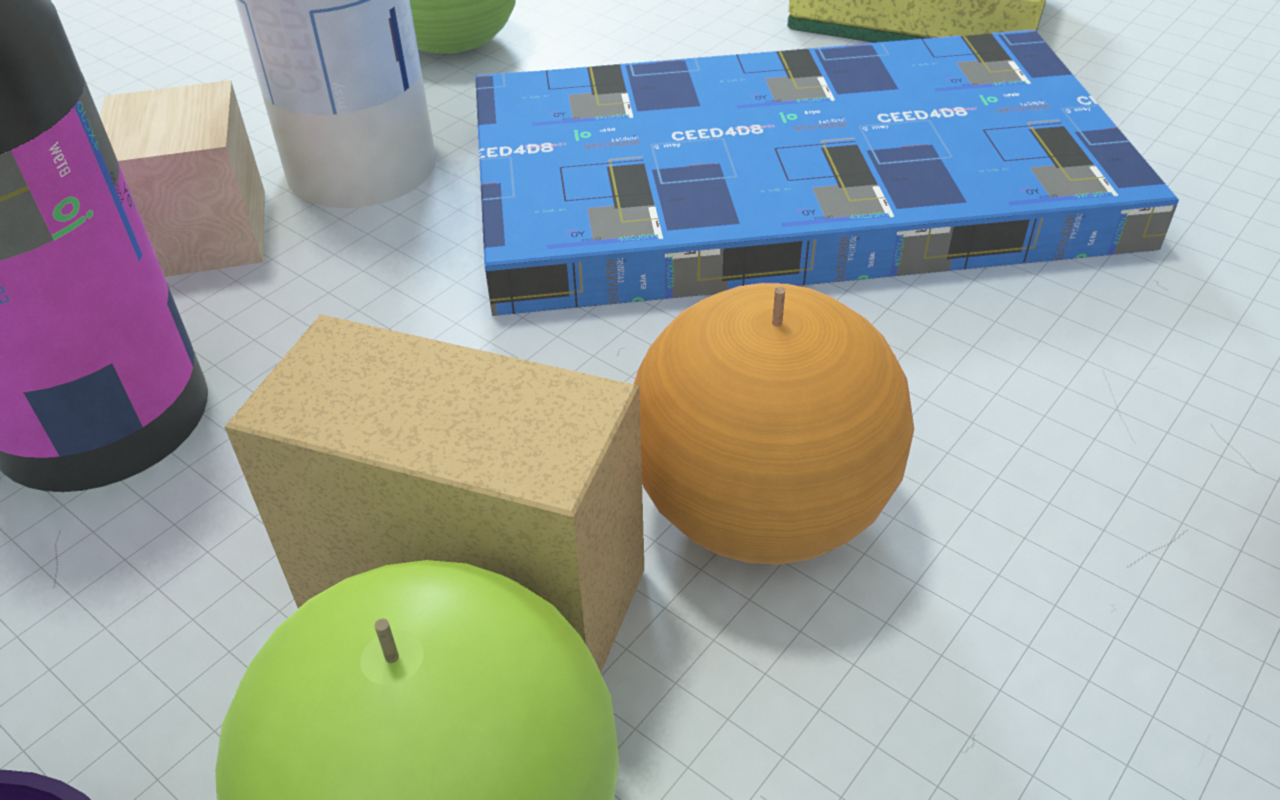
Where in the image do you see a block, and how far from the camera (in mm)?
(190,174), 372 mm

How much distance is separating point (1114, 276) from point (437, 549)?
26.3 cm

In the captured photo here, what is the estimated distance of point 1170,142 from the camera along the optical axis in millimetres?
447

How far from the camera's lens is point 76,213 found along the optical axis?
0.278 meters

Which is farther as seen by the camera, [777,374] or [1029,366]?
[1029,366]

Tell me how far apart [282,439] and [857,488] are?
0.431 ft

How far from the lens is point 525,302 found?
14.73 inches

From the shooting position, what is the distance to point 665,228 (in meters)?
0.373

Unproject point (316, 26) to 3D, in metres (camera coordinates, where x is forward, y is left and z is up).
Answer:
(0.375, 0.109, 0.126)

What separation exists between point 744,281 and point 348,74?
0.157m

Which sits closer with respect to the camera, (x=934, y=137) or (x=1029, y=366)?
(x=1029, y=366)

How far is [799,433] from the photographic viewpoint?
0.254 m

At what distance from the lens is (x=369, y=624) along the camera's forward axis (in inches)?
8.01

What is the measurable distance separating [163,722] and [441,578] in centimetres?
10.4

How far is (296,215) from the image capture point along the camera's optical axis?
42.3 centimetres

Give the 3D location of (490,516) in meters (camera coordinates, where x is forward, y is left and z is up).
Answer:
(0.233, 0.031, -0.025)

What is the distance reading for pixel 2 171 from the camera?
0.258 metres

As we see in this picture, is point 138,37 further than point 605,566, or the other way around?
point 138,37
